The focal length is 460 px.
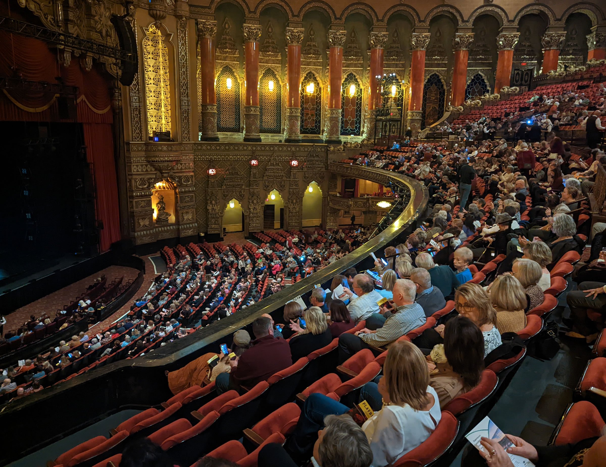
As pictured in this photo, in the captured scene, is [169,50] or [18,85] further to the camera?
[169,50]

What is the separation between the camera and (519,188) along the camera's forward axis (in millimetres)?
8938

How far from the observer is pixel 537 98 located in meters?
19.1

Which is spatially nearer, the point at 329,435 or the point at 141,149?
the point at 329,435

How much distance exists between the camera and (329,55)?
24812 mm

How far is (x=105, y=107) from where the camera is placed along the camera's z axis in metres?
17.0

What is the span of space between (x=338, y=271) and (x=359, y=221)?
1971cm

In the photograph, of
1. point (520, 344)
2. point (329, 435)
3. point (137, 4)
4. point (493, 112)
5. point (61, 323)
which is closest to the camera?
point (329, 435)

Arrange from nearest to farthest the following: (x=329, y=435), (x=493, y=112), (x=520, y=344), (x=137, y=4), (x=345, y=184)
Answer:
(x=329, y=435) < (x=520, y=344) < (x=137, y=4) < (x=493, y=112) < (x=345, y=184)

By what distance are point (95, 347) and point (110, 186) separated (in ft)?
31.3

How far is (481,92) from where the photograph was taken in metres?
27.2

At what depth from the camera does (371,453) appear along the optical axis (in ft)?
6.74

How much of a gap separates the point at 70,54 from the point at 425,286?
13886 mm

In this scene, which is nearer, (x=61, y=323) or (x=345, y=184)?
(x=61, y=323)

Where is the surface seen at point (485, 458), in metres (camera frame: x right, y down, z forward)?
(0.89, 1.10, 2.24)

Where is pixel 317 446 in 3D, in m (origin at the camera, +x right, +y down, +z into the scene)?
(0.07, 1.03, 2.22)

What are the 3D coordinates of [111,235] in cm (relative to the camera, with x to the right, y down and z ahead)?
(-746, 7, 1783)

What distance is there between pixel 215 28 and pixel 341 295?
2069 cm

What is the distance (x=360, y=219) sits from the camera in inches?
992

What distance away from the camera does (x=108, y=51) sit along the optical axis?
15820mm

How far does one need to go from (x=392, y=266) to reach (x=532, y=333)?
310 cm

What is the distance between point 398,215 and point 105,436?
7.08m

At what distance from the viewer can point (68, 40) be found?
45.5 feet
